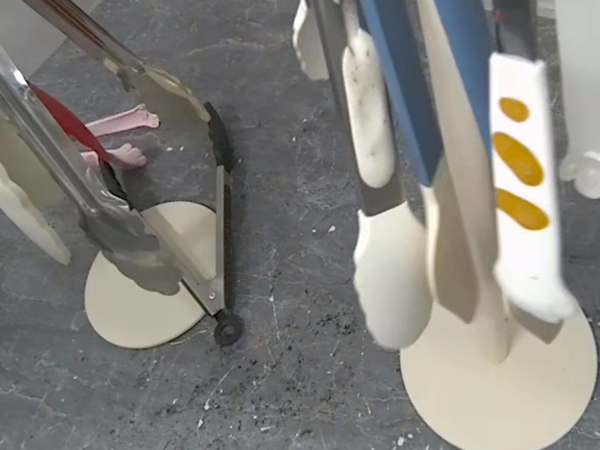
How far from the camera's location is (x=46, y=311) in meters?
0.591

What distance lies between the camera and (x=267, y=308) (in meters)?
0.521

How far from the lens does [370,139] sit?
19.3 centimetres

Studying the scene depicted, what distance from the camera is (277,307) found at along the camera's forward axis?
52.0cm

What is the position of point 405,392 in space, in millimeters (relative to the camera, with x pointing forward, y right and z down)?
(448, 79, 114)

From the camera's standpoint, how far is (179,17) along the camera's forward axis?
2.561 feet

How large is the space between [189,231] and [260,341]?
0.135 metres

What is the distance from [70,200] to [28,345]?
263 mm

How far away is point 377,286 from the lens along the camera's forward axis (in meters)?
0.228

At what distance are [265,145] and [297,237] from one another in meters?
0.115

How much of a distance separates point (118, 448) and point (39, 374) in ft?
0.359

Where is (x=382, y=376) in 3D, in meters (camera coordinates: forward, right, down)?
(0.460, 0.063, 0.105)

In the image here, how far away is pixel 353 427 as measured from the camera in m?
0.448

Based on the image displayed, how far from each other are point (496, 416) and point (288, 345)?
16.9cm

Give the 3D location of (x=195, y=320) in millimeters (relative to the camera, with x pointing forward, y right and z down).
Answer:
(533, -85, 74)

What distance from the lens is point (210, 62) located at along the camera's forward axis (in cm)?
71.6

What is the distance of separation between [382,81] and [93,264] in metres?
0.474

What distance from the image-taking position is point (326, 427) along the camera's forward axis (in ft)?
1.490
